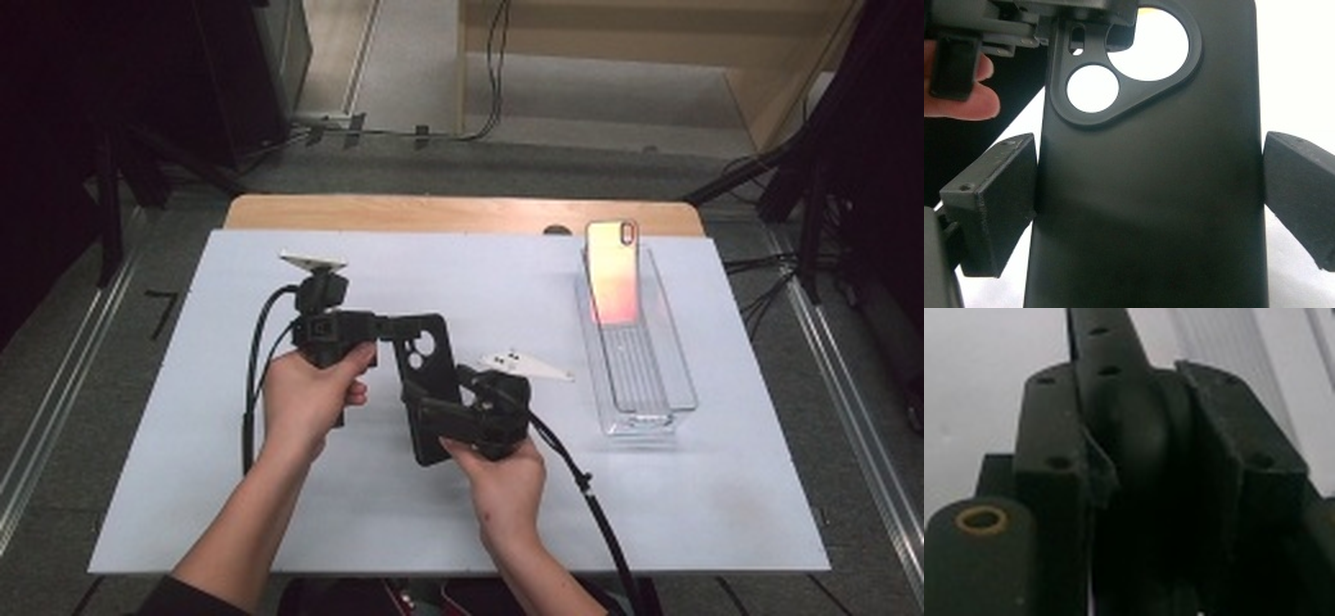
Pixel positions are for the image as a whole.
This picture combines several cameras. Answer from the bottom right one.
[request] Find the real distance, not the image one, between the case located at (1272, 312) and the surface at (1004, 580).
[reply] 41.0 centimetres
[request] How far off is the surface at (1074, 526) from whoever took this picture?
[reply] 7.9 centimetres
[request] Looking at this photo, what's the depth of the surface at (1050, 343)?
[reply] 28.2 centimetres
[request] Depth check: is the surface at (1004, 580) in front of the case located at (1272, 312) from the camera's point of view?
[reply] yes
